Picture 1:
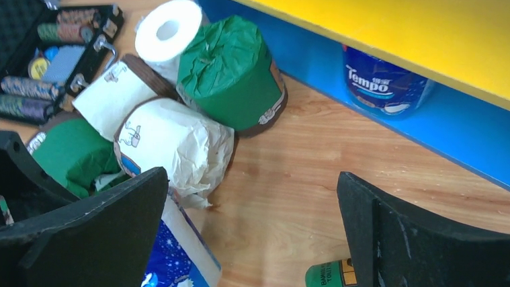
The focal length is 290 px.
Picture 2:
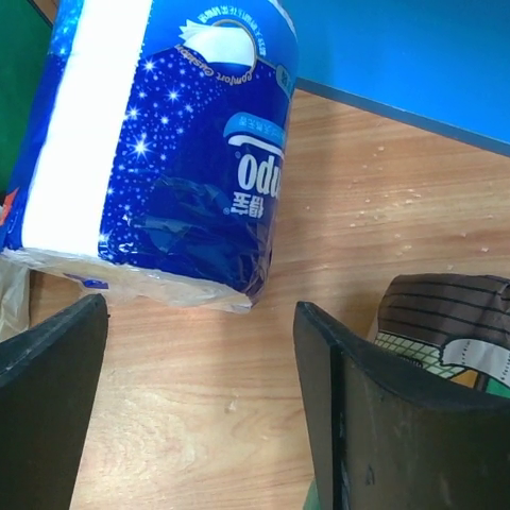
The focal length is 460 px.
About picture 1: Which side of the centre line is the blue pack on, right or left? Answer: right
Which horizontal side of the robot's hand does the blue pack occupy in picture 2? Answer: left
